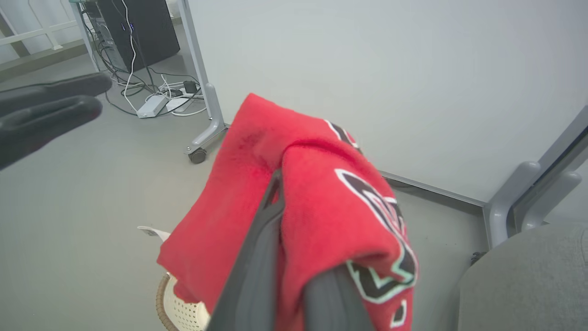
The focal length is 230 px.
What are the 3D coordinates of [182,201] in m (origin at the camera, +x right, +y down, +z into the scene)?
(-0.356, 0.121, 0.722)

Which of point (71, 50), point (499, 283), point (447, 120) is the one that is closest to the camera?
point (499, 283)

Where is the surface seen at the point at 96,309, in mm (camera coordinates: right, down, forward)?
(-456, 339, 494)

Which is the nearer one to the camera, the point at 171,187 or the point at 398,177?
the point at 398,177

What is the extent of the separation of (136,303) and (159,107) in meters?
0.94

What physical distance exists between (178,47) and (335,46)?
1847mm

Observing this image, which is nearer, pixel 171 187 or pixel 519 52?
pixel 519 52

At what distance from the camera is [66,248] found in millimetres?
608

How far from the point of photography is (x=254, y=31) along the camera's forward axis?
602mm

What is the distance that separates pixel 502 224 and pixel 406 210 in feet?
0.76

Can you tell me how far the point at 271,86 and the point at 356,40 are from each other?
0.936 ft

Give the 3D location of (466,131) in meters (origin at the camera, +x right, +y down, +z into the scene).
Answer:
(0.406, -0.075, 0.508)

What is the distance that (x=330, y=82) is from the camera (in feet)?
1.94

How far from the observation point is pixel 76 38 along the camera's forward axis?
1.93m

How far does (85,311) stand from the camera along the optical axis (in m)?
0.49

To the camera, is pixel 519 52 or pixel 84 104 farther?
pixel 519 52

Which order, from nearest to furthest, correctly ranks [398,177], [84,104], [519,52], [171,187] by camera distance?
1. [84,104]
2. [519,52]
3. [398,177]
4. [171,187]

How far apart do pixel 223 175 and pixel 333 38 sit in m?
0.52

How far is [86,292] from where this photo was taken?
1.709 ft

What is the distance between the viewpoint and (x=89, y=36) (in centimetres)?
144.6

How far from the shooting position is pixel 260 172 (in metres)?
0.11

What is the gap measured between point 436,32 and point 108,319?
3.037 feet

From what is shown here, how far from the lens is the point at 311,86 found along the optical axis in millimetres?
626
